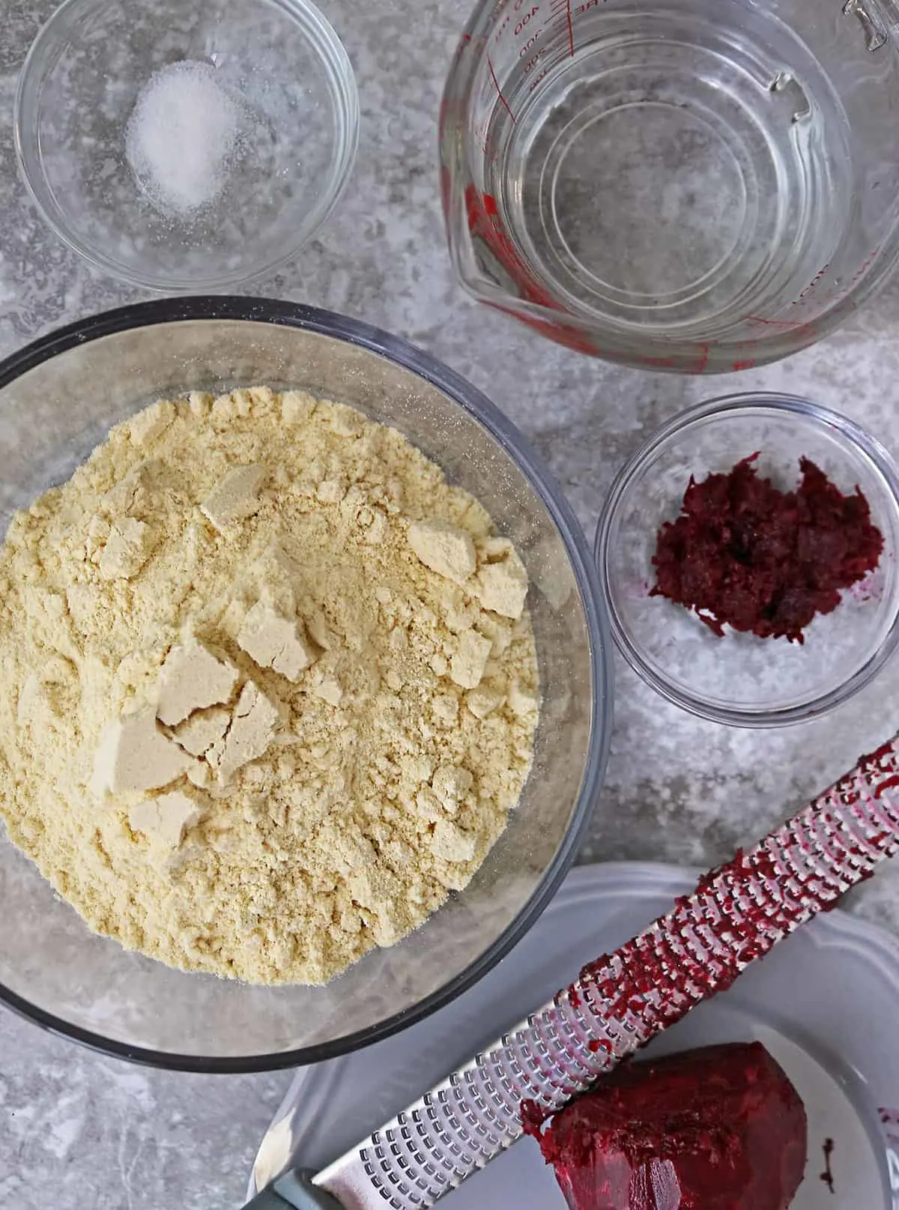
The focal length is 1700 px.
Looking through the camera, the white salt at (182, 135) is about 19 inches away.
From the grated beet at (763, 550) to the white salt at (182, 135) it is 8 inches.
The distance between the lens and the grated beet at (763, 550) is 19 inches.
